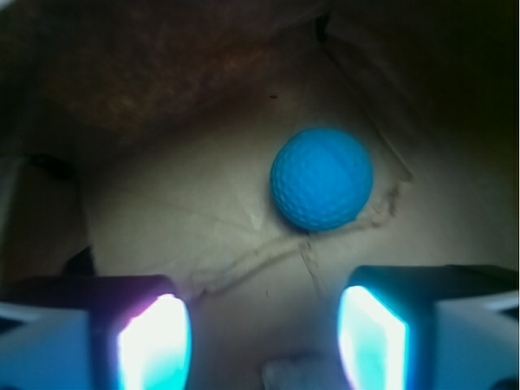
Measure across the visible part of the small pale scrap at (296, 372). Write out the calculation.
True size ≈ 3.6 cm
Edges: (262, 372), (342, 372)
Size in the image = 342 - 262 = 80 px
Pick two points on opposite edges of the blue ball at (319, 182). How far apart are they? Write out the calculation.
True size ≈ 4.4 cm
Edges: (285, 217), (359, 143)
Size in the image = sqrt((359 - 285)^2 + (217 - 143)^2) = 105 px
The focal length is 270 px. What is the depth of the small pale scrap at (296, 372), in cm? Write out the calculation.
Distance = focal length * true size / size in the image = 270 * 3.6 / 80 = 12.2 cm
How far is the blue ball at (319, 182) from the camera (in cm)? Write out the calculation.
Distance = focal length * true size / size in the image = 270 * 4.4 / 105 = 11.3 cm
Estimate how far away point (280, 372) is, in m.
0.116
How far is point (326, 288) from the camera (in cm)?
12.2
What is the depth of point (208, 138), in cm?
14.0
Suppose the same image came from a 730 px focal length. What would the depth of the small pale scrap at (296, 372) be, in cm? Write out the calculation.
Distance = focal length * true size / size in the image = 730 * 3.6 / 80 = 32.9 cm
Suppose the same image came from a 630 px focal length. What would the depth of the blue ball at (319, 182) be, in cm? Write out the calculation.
Distance = focal length * true size / size in the image = 630 * 4.4 / 105 = 26.4 cm
